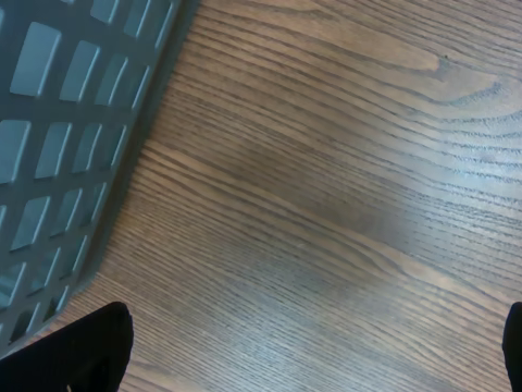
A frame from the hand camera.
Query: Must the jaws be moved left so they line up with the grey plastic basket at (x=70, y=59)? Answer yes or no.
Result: yes
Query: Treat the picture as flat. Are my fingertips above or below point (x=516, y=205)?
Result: below
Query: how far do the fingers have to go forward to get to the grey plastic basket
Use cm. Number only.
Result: 8.3
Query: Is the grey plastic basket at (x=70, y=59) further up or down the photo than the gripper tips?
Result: up
